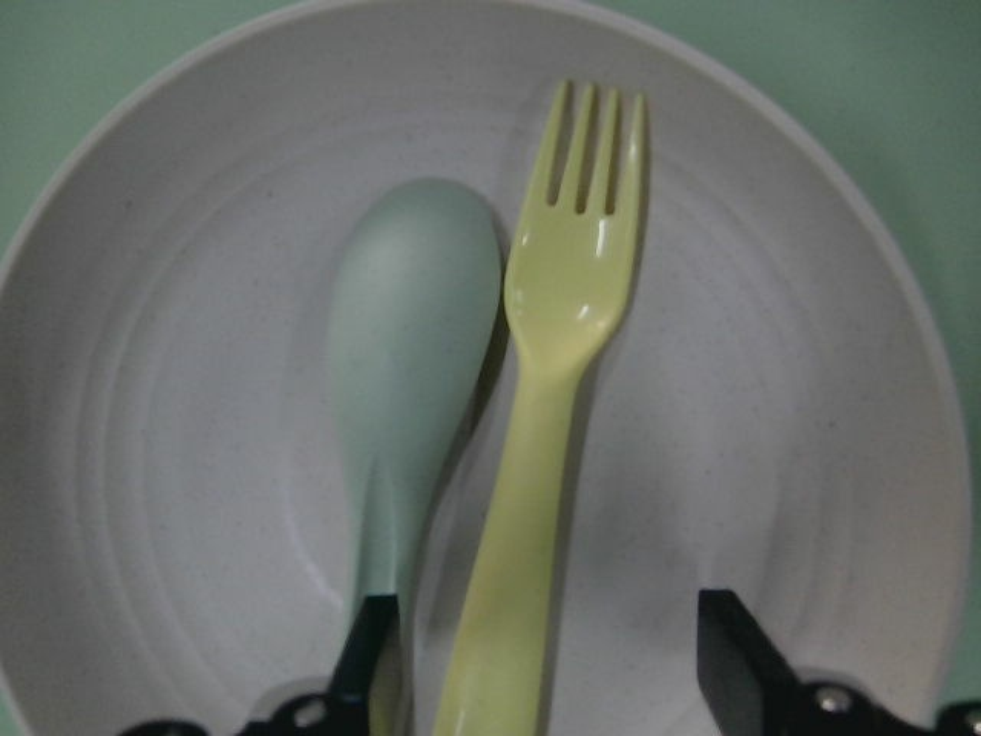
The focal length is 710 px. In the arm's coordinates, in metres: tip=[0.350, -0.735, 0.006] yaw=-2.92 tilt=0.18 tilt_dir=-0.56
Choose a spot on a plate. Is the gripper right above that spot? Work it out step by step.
Plate: at (771, 453)
Spot straight below the gripper: (546, 626)
Offset right in the image ≈ 0.047 m
Offset up in the image ≈ 0.040 m
Image right, in the arm's axes = (cos(yaw), sin(yaw)) = (cos(-2.92), sin(-2.92)) = (-0.976, -0.220)
Image up, in the arm's axes = (-sin(yaw), cos(yaw)) = (0.220, -0.976)
Move = offset right × image right + offset up × image up = 0.047 × (-0.976, -0.220) + 0.040 × (0.220, -0.976) = (-0.037, -0.049) m
Target = tip + move = (0.350, -0.735) + (-0.037, -0.049) = (0.313, -0.784) m
Length of the move = √((-0.037)² + (-0.049)²) = 0.061 m
Lined up (within 0.02 m)? 0.061 ≥ 0.02, so no
